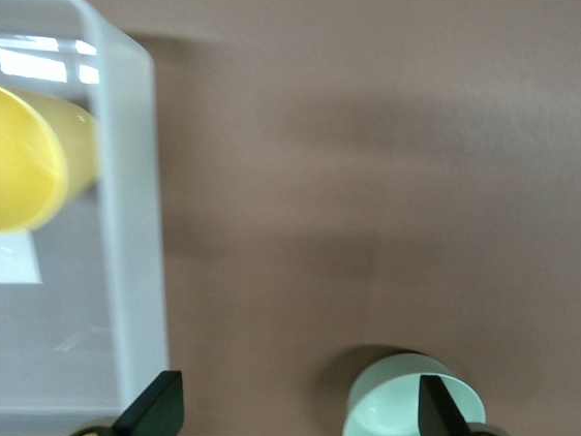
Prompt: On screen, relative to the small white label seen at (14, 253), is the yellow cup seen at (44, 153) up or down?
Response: up

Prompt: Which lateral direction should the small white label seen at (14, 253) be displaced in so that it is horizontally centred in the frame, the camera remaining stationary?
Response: right

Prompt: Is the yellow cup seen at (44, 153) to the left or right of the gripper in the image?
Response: left

